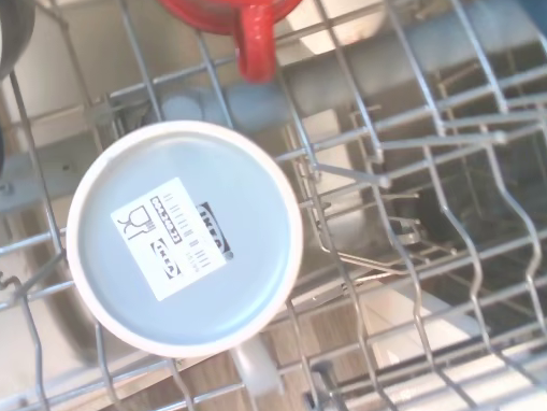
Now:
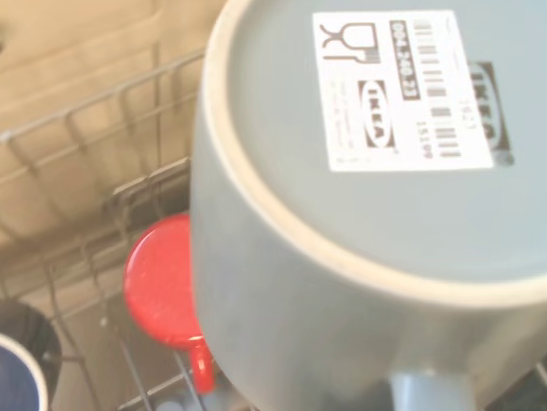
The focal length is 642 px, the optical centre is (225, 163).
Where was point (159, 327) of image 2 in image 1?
out of view
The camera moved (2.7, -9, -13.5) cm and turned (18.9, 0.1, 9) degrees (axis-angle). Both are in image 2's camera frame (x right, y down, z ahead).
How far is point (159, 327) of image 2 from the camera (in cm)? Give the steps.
Same point in image 1: out of view, so can't triangulate
Depth ≈ 38.9 cm
